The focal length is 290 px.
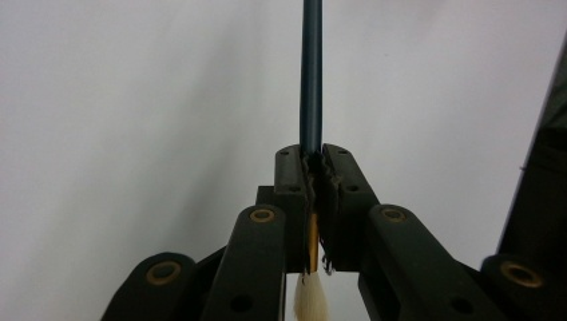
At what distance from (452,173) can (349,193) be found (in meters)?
0.172

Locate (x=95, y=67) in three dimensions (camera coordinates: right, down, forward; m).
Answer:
(-0.134, -0.067, 0.206)

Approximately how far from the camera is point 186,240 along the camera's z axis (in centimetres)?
19.4

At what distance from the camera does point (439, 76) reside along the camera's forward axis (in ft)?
0.727

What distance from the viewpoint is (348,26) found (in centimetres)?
22.2

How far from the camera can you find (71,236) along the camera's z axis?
190mm

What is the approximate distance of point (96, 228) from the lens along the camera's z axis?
19.2 cm

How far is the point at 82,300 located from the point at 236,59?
192 mm

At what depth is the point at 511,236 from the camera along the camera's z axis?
0.230m

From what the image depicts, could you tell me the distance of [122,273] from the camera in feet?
0.621

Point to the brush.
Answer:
(310, 74)

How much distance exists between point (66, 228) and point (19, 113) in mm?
87

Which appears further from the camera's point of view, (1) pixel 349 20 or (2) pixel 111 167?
(1) pixel 349 20

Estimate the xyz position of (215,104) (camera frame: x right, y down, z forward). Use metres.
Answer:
(-0.048, -0.040, 0.207)

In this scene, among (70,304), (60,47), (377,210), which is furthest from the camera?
(60,47)

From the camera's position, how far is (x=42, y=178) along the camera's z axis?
19.4 cm

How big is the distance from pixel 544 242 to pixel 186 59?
308 mm

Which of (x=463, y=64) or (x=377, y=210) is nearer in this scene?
(x=377, y=210)
